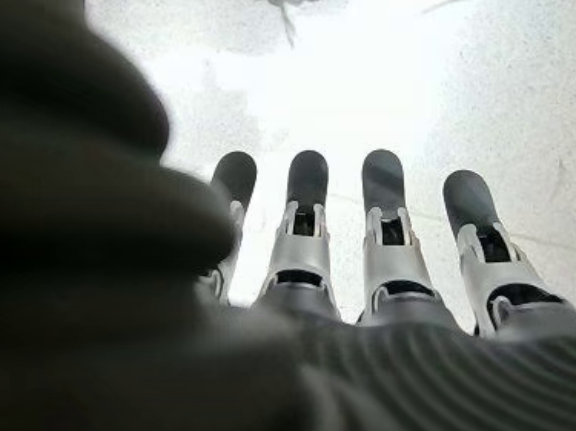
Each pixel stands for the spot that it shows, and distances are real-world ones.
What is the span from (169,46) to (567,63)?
48.7 centimetres

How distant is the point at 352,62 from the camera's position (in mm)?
549

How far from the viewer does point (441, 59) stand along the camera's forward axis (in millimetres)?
541

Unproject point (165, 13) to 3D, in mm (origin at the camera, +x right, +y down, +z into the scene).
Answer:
(-149, -246, 535)

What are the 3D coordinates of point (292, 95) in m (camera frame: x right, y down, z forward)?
(0.006, -0.152, 0.567)

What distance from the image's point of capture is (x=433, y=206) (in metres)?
0.609

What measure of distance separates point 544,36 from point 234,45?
0.376 metres

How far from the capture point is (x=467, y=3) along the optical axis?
514mm

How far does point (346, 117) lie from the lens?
57.4cm

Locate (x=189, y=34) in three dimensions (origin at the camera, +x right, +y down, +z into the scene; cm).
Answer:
(-12.1, -22.2, 54.3)

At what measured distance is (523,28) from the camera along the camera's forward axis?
0.520 meters

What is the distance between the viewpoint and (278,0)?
527mm

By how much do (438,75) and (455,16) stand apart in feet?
0.239

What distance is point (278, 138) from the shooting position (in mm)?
588

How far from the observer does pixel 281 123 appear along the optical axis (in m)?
0.580
